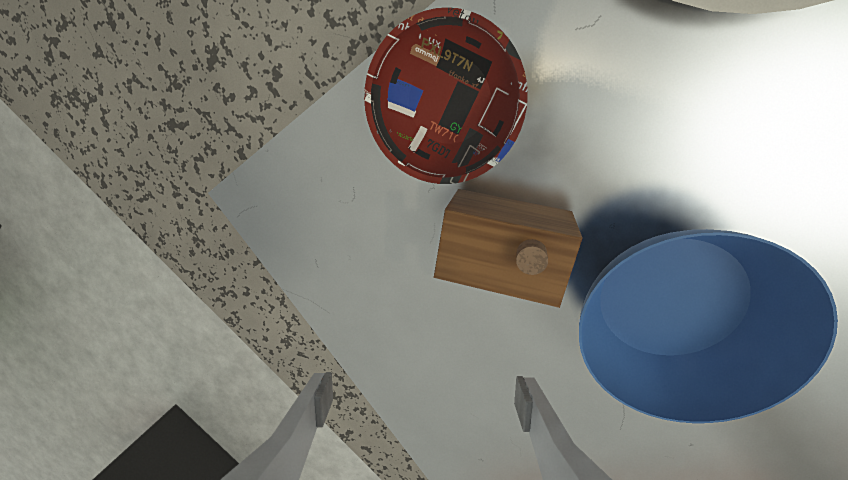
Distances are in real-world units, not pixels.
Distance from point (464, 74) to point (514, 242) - 3.6 in
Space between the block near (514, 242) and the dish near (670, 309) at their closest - 0.4 in
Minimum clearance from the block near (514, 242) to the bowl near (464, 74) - 0.3 in
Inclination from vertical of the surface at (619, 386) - 16 degrees
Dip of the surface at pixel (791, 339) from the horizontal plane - 68 degrees
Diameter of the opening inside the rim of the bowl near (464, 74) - 2.9 in
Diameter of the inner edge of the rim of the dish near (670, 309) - 4.1 in
